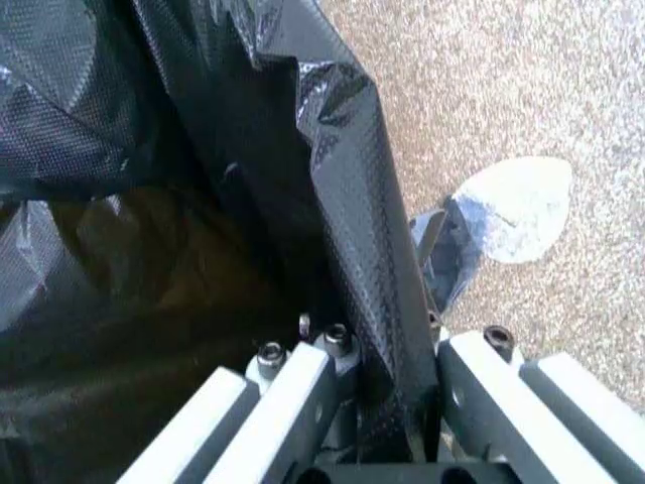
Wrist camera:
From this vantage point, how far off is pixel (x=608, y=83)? 24.9 centimetres
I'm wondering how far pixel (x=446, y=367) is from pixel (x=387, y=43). 30.7 centimetres
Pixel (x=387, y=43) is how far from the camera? 33.4 centimetres
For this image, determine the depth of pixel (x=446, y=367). 8.8 centimetres
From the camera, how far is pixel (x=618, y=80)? 24.6 centimetres
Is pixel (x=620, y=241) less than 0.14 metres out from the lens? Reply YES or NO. NO
